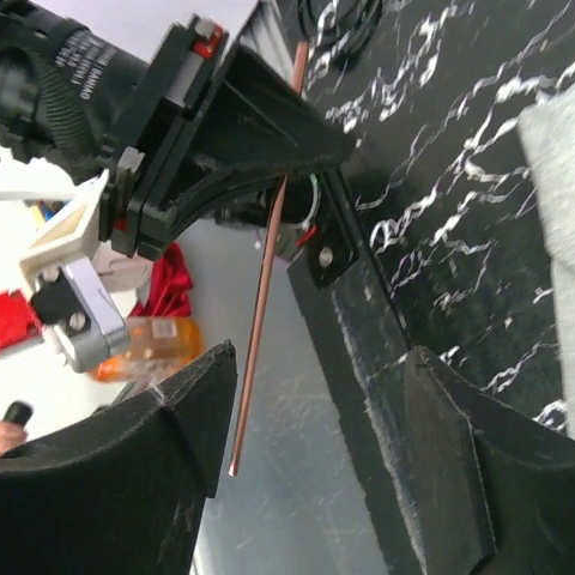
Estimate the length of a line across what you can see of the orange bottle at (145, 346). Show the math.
Real span: about 8.6 cm
Edge pixels: (144, 318), (148, 377)
Apparent span = sqrt((148 - 144)^2 + (377 - 318)^2) = 59 px
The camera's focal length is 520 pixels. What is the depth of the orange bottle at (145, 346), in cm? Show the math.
Distance = focal length * real span / apparent span = 520 * 8.6 / 59 = 75.8 cm
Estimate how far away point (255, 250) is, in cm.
67.3
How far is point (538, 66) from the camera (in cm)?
38.1
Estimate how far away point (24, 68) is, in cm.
21.1
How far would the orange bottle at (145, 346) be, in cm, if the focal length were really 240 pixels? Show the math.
Distance = focal length * real span / apparent span = 240 * 8.6 / 59 = 35.0 cm
